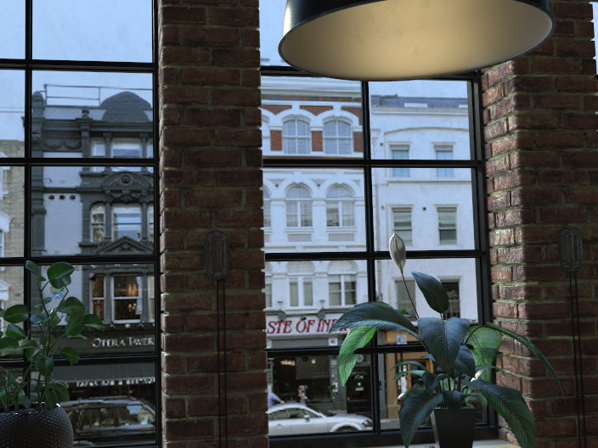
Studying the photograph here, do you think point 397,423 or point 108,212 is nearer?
point 108,212

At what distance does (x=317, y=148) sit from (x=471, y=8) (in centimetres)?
115

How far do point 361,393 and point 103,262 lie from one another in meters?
1.03

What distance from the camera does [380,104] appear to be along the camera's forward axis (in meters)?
2.83

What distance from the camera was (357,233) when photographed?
2767mm

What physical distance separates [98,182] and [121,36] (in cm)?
53

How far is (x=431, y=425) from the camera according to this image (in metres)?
2.77

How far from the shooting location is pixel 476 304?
285cm

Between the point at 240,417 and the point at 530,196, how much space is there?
123 centimetres

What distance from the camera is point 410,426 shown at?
2333 mm

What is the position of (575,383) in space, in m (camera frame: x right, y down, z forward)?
(0.94, 0.54, 2.60)

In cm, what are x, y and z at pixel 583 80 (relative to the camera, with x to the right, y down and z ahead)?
(100, -51, 270)

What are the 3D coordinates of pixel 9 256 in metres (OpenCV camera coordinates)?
(-0.98, 0.11, 2.48)

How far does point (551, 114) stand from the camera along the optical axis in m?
2.66

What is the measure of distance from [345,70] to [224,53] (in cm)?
80

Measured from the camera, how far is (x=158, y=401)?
2.51 meters

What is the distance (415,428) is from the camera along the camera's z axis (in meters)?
2.31

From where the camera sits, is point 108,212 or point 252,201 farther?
point 108,212

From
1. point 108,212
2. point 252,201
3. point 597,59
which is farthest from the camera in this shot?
point 597,59

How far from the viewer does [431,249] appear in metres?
2.83

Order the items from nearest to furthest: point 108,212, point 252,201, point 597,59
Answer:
point 252,201 → point 108,212 → point 597,59

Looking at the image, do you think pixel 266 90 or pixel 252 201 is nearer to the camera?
pixel 252 201

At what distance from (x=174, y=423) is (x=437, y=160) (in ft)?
4.42
